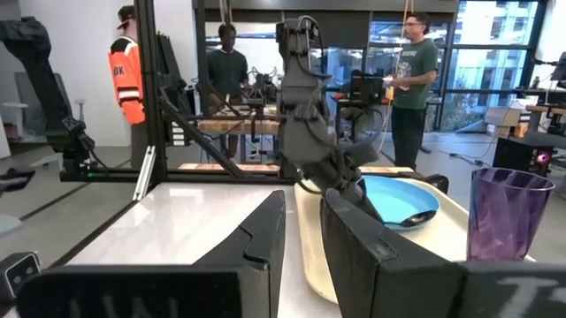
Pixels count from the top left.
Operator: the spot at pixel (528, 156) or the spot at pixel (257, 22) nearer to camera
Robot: spot at pixel (528, 156)
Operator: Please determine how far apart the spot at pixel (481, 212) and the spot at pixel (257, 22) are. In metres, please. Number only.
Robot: 4.56
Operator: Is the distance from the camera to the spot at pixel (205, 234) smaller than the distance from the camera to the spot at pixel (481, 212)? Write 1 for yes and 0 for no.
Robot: 0
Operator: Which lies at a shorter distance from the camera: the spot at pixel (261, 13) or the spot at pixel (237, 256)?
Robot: spot at pixel (237, 256)
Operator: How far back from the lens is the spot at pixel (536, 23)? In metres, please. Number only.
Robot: 4.42
